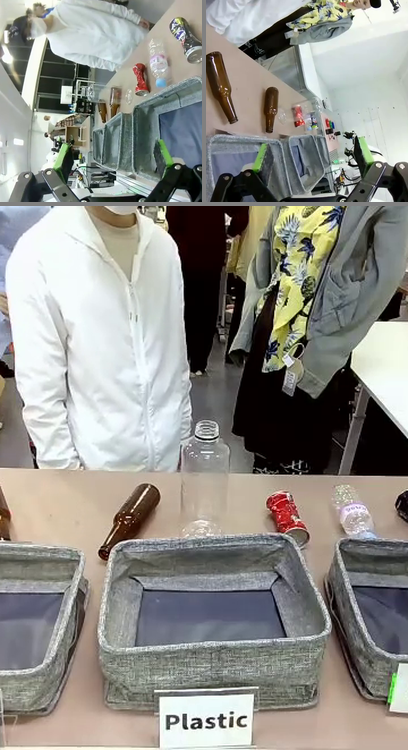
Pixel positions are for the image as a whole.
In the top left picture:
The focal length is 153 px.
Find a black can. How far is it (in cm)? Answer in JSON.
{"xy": [186, 35], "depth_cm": 31.2}
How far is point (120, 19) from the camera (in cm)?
74.9
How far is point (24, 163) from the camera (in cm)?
385.8
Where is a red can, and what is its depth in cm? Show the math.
Location: (140, 78)
Edge pixels: (139, 63), (142, 96)
Apparent size = sqrt((142 - 139)^2 + (96 - 63)^2) = 33 px
Physical size ≈ 13.0 cm
Distance = focal length * physical size / apparent size = 153 * 13.0 / 33 = 60.3 cm
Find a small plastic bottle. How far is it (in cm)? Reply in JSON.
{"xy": [157, 62], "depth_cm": 43.6}
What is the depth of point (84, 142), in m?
2.795
